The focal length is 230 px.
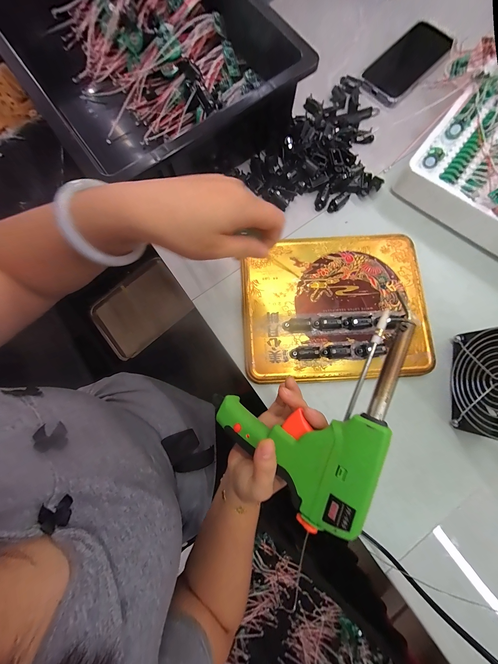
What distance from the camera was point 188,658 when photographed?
0.205 m

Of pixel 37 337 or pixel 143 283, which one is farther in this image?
pixel 143 283

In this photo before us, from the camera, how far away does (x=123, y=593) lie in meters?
0.172

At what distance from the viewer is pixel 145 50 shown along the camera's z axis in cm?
33.9

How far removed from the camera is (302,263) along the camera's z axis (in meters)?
0.315

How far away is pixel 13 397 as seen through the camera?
19.3cm

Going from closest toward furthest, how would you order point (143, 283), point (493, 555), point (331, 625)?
point (493, 555) → point (331, 625) → point (143, 283)

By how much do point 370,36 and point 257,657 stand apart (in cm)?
127.4

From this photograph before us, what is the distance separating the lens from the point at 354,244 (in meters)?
0.321

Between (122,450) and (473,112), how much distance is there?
0.628 m

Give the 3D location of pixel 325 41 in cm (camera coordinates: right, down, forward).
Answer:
(13.2, -49.9, 39.7)

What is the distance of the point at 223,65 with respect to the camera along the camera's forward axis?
1.029ft

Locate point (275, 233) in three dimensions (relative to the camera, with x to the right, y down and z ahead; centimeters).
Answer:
(2.2, -8.3, 19.4)

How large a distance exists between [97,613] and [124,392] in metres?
0.270

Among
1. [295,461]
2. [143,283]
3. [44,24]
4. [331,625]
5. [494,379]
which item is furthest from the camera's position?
[143,283]

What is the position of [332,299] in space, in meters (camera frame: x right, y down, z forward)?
(0.110, -0.043, 0.305)

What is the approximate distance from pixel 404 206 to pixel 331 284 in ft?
0.568

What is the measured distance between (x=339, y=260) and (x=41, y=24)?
2.134 ft

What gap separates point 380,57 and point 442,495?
655 mm

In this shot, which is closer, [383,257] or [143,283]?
[383,257]

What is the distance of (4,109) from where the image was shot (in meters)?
0.668

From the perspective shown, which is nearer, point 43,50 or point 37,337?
point 43,50

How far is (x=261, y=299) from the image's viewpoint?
308 mm
